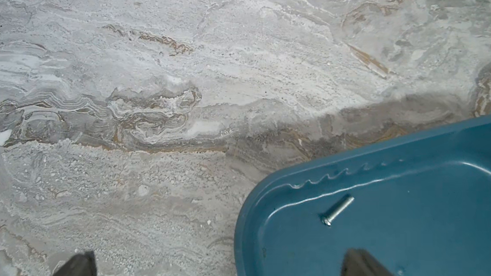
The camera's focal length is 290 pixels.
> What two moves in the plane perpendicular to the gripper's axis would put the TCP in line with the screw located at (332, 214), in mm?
96 to the right, 108 down
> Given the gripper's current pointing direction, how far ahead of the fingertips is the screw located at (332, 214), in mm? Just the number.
117
